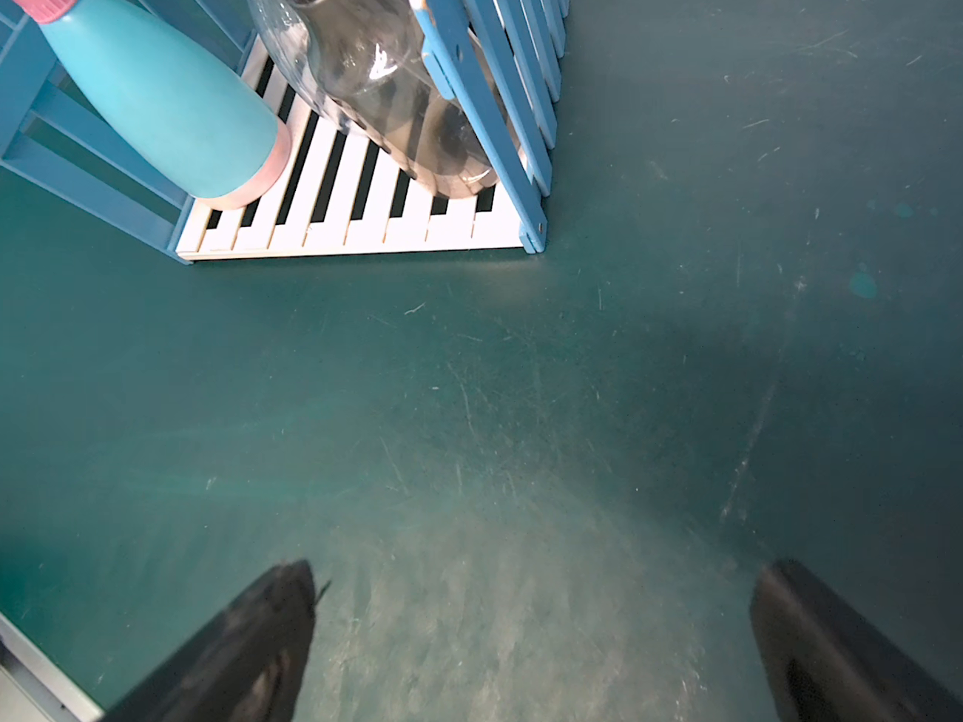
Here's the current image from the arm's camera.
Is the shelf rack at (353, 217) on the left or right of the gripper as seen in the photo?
left
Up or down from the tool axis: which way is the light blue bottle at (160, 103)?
up
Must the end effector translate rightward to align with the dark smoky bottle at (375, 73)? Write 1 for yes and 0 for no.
0
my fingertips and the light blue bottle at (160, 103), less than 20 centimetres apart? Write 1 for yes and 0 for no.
0
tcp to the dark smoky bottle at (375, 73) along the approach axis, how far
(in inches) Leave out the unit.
8.3
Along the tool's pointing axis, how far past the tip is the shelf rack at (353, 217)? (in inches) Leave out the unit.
11.2
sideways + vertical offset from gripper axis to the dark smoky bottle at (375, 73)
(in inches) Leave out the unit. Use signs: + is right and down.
-2.9, -3.2
